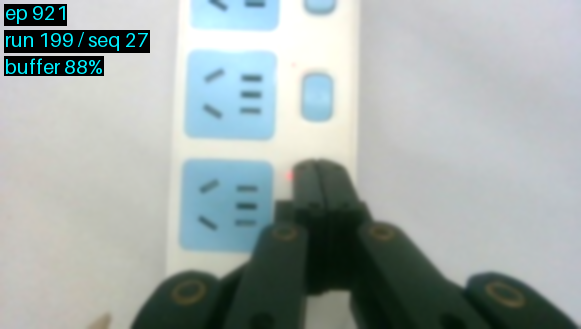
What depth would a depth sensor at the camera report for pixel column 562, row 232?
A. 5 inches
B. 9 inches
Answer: A
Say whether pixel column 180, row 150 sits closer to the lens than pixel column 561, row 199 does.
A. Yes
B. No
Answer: A
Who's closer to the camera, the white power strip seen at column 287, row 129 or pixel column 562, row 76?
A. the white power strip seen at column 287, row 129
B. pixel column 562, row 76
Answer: A
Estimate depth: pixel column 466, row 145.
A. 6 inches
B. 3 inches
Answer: A
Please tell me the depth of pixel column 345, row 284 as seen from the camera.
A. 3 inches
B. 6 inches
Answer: A
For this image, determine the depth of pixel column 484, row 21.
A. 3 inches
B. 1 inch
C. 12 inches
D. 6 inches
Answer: D
